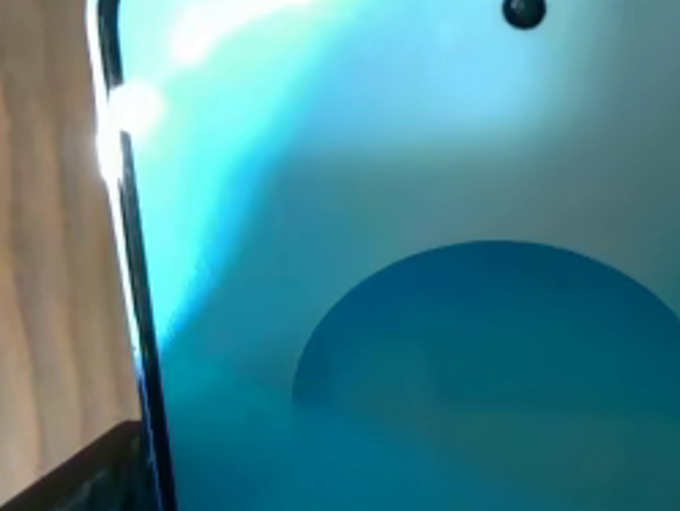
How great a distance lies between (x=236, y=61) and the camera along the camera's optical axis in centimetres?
7.9

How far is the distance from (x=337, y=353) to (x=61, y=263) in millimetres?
97

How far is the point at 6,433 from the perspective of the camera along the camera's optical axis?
0.21m

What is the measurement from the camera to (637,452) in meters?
0.09

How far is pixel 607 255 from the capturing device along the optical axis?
80 mm

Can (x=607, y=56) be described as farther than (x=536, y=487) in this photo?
No

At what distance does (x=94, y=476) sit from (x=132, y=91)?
36mm

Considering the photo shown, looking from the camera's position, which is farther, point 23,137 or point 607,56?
point 23,137

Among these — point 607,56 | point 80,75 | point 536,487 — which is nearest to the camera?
point 607,56

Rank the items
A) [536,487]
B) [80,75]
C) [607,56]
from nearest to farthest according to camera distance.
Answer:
[607,56], [536,487], [80,75]

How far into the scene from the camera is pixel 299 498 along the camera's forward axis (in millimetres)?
100

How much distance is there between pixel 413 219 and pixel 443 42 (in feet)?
0.06

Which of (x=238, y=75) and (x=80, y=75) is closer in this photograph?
(x=238, y=75)

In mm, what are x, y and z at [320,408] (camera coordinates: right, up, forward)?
(-2, -15, 94)

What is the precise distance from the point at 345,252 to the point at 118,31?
0.03 meters

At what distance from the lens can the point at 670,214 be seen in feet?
0.25

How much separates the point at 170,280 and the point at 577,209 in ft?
0.13

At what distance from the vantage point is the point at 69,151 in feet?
0.51

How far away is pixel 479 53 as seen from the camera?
7.4cm

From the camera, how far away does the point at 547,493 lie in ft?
0.31

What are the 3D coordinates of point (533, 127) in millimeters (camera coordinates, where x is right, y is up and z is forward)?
(17, 11, 76)

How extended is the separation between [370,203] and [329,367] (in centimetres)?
1.9

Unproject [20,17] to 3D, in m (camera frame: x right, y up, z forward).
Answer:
(-0.046, 0.035, 0.136)
